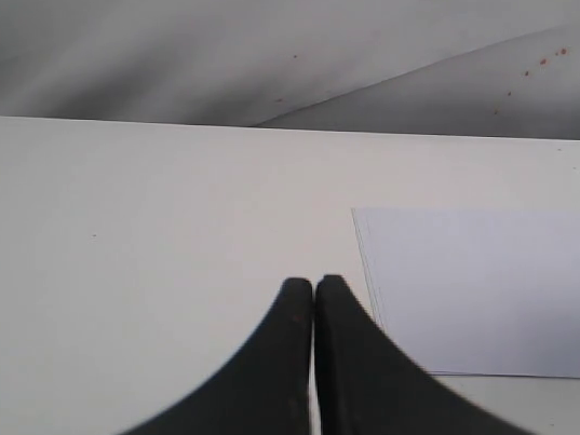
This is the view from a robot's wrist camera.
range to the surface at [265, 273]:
447 mm.
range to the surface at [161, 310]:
407 mm.
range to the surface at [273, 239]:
489 mm.
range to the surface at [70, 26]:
716 mm.
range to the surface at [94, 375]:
356 mm.
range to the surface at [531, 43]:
755 mm.
